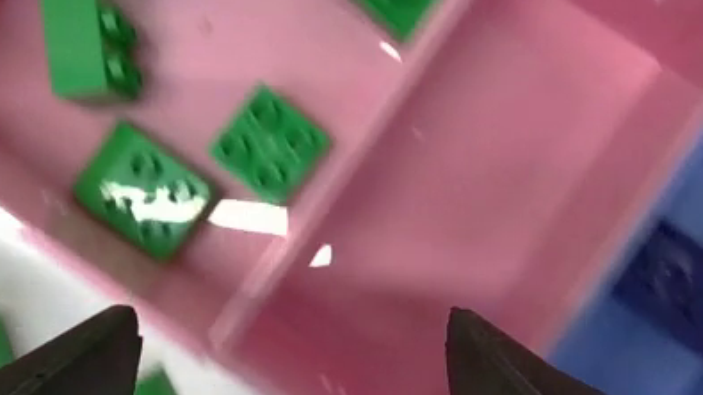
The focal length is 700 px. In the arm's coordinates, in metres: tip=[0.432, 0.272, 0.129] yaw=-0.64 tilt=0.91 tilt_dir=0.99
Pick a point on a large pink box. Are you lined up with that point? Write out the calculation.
Large pink box: at (508, 143)
Where the gripper would land, going straight down: (325, 299)
Offset right in the image: about 0.066 m
Offset up in the image: about 0.058 m
Image right, in the arm's axes = (cos(yaw), sin(yaw)) = (cos(-0.64), sin(-0.64)) = (0.802, -0.597)
Image up, in the arm's axes = (-sin(yaw), cos(yaw)) = (0.597, 0.802)
Move = offset right * image right + offset up * image up = 0.066 * (0.802, -0.597) + 0.058 * (0.597, 0.802) = (0.088, 0.007) m
Goal = tip + move = (0.432, 0.272) + (0.088, 0.007) = (0.520, 0.279) m
Distance to move = sqrt(0.088^2 + 0.007^2) = 0.088 m
Lined up (within 0.02 m)? 0.088 >= 0.02, so no
